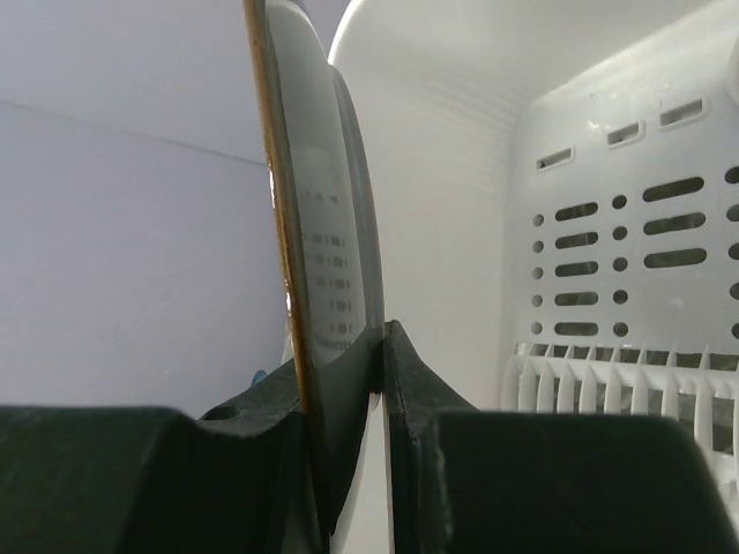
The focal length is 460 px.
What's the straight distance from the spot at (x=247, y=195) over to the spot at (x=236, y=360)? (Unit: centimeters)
29.4 cm
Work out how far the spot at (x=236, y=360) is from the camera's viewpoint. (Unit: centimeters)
78.4 cm
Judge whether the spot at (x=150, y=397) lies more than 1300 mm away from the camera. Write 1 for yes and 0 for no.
0
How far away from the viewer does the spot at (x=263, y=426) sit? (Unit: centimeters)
6.1 cm
